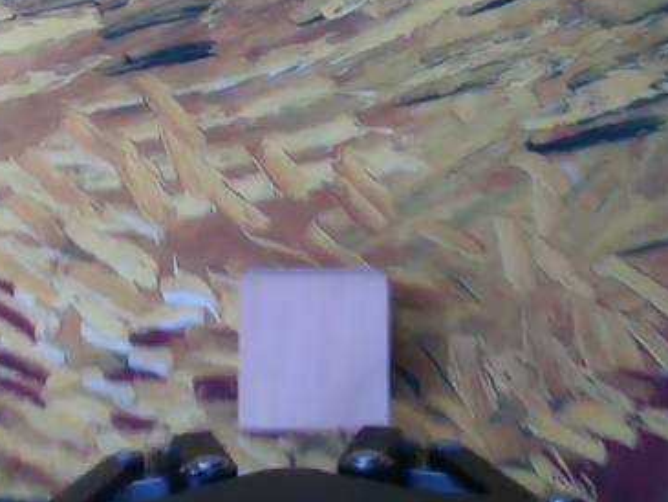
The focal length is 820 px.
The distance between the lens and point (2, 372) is 0.368 meters.
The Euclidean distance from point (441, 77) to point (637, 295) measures 0.133 meters.
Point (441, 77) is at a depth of 0.374 meters.
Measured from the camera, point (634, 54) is 0.379 meters away.
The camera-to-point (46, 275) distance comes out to 0.367 meters.
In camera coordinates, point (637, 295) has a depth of 0.385 meters.
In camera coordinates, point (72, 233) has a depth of 0.367 meters.
